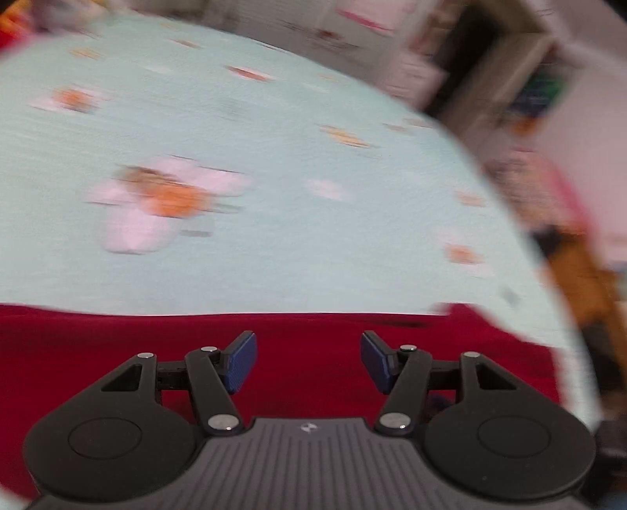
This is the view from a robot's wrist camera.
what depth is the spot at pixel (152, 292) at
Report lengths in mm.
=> 225 mm
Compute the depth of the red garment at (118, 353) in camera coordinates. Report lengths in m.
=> 0.175 m
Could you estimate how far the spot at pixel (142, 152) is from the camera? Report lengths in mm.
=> 319 mm
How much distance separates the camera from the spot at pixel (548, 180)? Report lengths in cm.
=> 124.4 cm
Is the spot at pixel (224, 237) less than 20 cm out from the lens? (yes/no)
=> no
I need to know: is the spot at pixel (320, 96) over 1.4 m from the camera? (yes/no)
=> no
